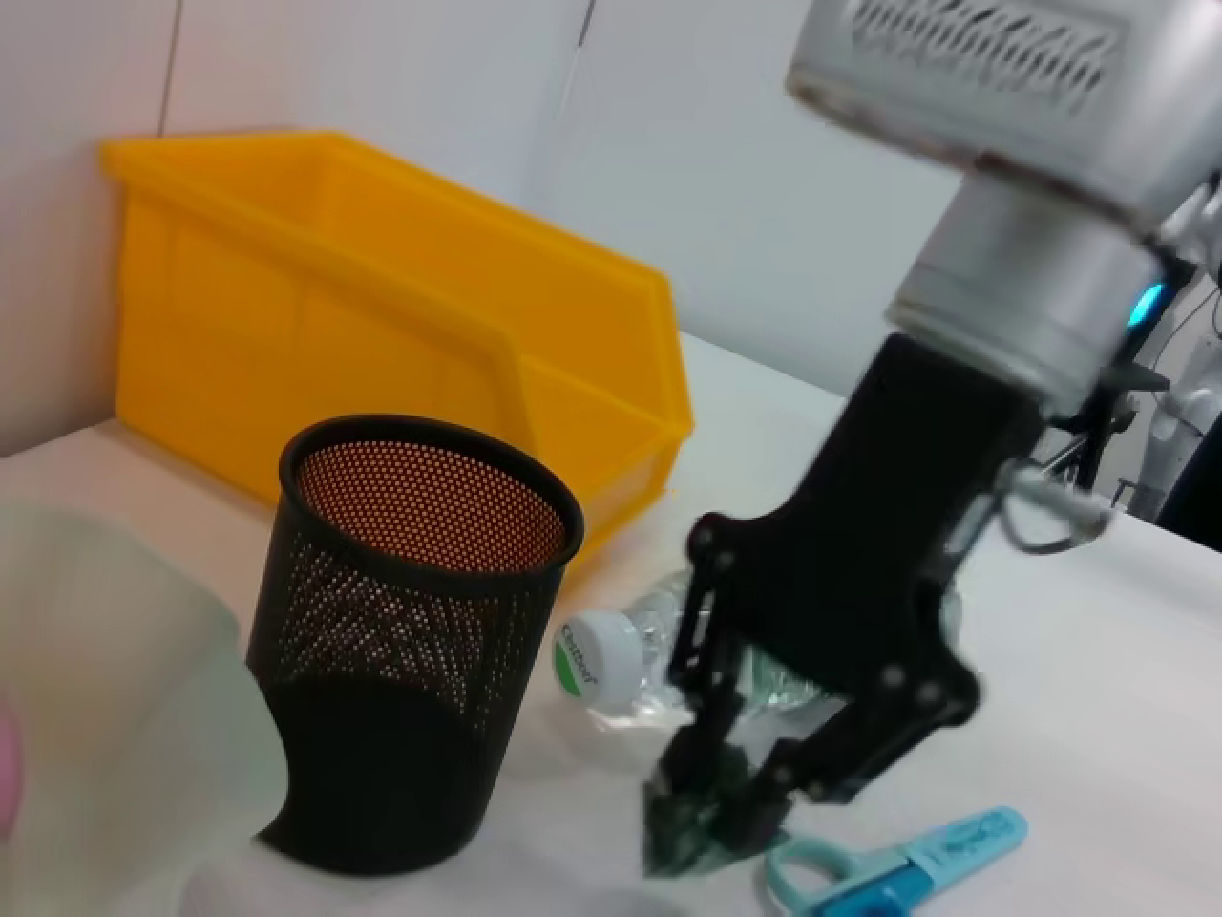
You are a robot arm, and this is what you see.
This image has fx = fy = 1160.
Determine whether the pen holder seen at [426, 539] or the bin is closer to the camera.
The pen holder
How wide must the gripper open to fit around the pen holder seen at [426, 539]?
7.4 centimetres
What would the pen holder seen at [426, 539] measure tip to tip?
12.7 centimetres
